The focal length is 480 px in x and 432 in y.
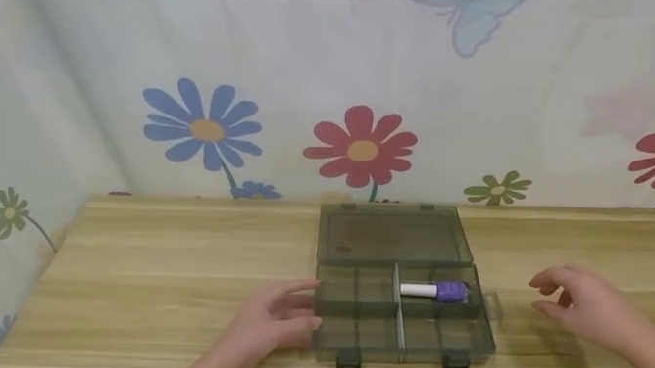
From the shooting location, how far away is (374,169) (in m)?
0.682

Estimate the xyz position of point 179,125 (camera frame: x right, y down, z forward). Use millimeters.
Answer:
(-195, -85, 640)

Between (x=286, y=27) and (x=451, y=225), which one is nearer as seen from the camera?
(x=286, y=27)

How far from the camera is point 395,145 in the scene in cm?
64.2

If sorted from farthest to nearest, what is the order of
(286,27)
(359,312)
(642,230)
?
1. (642,230)
2. (359,312)
3. (286,27)

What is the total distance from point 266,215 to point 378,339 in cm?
27.6

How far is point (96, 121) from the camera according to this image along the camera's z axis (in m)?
0.648

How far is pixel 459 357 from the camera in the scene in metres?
0.498

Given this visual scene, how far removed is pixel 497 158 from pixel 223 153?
37.7 centimetres

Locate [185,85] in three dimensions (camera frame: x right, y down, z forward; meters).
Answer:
(-0.172, -0.131, 0.591)

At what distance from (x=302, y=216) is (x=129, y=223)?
0.253 m

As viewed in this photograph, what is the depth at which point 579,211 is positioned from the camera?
70.4cm

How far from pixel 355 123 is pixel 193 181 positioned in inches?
10.56

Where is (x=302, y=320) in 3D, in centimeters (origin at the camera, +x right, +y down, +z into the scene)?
(-2.7, 16.3, 50.9)

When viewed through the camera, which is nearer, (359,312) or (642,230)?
(359,312)

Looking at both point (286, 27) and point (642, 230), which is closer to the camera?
point (286, 27)

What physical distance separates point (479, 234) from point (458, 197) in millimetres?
87

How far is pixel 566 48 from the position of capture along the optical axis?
52.2cm

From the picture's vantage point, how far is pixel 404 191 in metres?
0.715

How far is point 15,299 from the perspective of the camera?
0.593 metres

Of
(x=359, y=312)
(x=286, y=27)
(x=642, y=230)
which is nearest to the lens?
(x=286, y=27)

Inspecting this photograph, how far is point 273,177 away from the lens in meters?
0.705

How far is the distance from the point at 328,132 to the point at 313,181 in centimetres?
10.0
